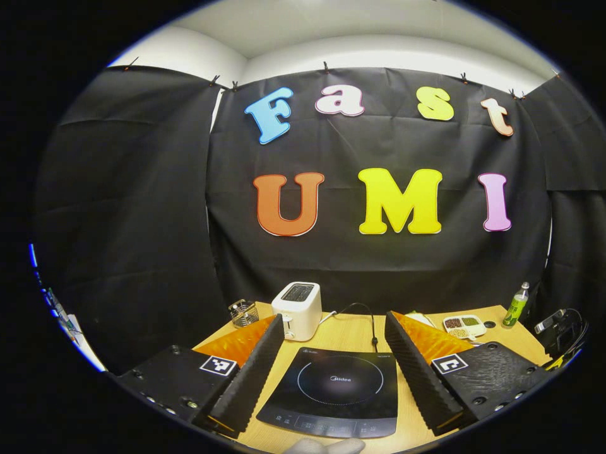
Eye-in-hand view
- What's the distance from my viewpoint to the white toaster at (297, 309) in mm? A rough figure will do. Answer in JSON.
- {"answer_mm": 528}
- More than 600 millimeters between the camera and the spot at pixel (261, 244)? Answer in JSON.
- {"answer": true}
- dist the spot at pixel (450, 176) to the spot at pixel (192, 330) in mm? A rough figure will do. Answer in JSON.
- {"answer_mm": 1390}
- How far is the spot at pixel (453, 173) to the white toaster at (297, 309) in mm? A rough figure will do. Answer in JSON.
- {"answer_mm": 832}
- Which is farther from the spot the photo was taken from, the spot at pixel (453, 173) or the spot at pixel (175, 189)? Answer in JSON.
- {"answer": "spot at pixel (175, 189)"}
- Camera distance of the spot at pixel (450, 176) in mm? A rough figure will do. Answer in JSON.
- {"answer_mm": 644}
- What distance separates the spot at pixel (175, 189) from the spot at pixel (261, 244) in mm? A rough figure will do. Answer in JSON.
- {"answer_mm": 484}
- How far is the spot at pixel (491, 296) away from the spot at pixel (269, 314) in mm? A rough figure will do. Answer in JSON.
- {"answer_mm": 983}
